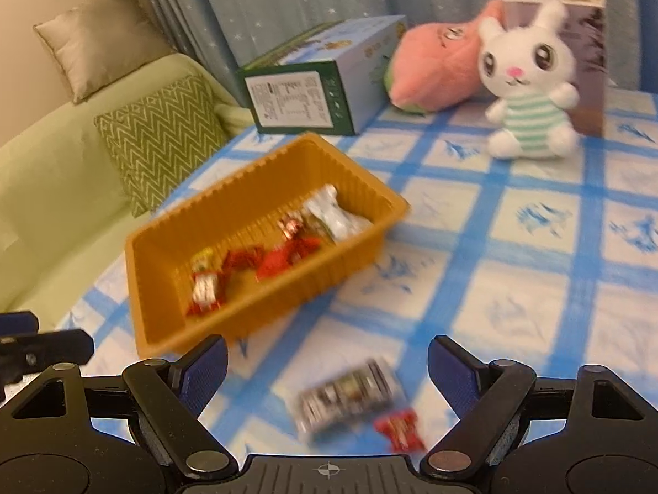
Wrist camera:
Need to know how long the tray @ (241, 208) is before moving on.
274 millimetres
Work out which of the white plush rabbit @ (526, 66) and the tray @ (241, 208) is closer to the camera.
The white plush rabbit
